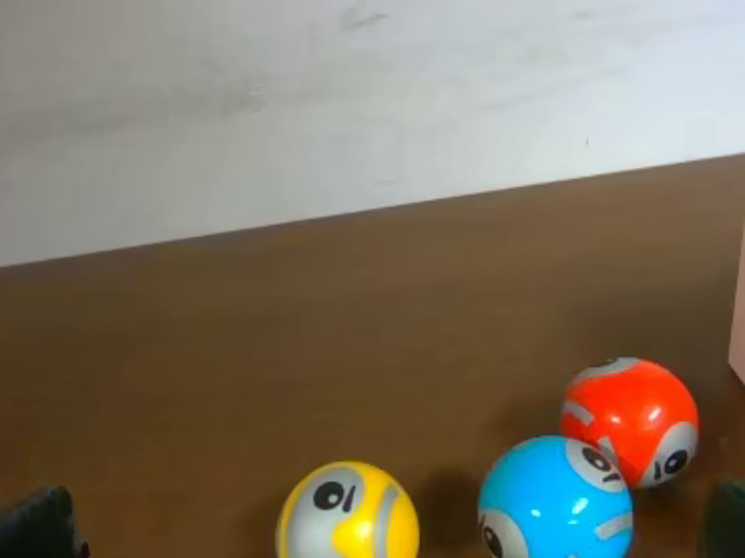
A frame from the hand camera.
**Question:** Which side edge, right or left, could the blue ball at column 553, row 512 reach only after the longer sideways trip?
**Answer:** left

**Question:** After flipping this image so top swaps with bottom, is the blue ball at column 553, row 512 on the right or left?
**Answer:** right

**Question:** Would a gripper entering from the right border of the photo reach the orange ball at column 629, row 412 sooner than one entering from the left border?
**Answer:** yes

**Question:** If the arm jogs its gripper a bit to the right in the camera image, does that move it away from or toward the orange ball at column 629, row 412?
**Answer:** toward

